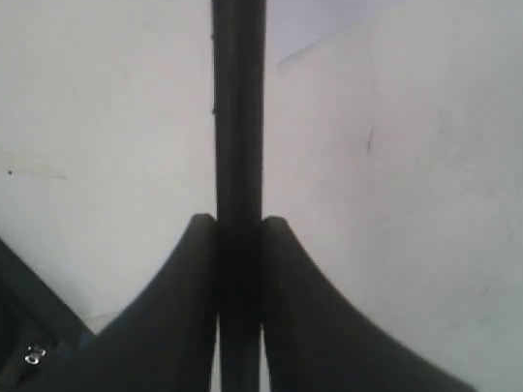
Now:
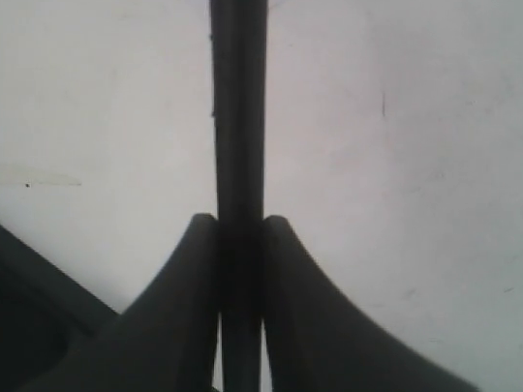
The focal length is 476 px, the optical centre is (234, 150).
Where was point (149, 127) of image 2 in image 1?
[145, 131]
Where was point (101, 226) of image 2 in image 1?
[76, 223]
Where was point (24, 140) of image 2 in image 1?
[17, 128]
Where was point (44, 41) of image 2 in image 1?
[59, 35]
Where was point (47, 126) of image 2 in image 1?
[44, 117]
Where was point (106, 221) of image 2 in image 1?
[82, 218]
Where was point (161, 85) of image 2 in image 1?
[164, 94]
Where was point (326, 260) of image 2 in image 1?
hidden
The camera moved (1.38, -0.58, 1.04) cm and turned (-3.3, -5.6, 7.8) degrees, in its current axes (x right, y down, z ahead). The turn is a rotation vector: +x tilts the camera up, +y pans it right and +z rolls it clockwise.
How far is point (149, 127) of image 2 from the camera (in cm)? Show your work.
Same point in image 1: (145, 131)
Lens distortion: small
Without the rotation = (145, 131) rotated by (3.3, 5.6, -7.8) degrees = (189, 113)
Shift in x = 189 − 149 = 40 px
Pixels from centre = 189 − 234 = -45 px
Depth = (focal length × move right − pixels from centre × move ahead) / shift = (476 × 1.38 − (-45) × 1.04) / 40 = (656.88 − (-46.8)) / 40 = 703.68 / 40 = 17.6 cm
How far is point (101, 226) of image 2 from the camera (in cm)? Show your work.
Same point in image 1: (76, 223)
Lens distortion: small
Without the rotation = (76, 223) rotated by (3.3, 5.6, -7.8) degrees = (136, 211)
Shift in x = 136 − 101 = 35 px
Pixels from centre = 136 − 234 = -98 px
Depth = (focal length × move right − pixels from centre × move ahead) / shift = (476 × 1.38 − (-98) × 1.04) / 35 = (656.88 − (-101.92)) / 35 = 758.8 / 35 = 21.7 cm
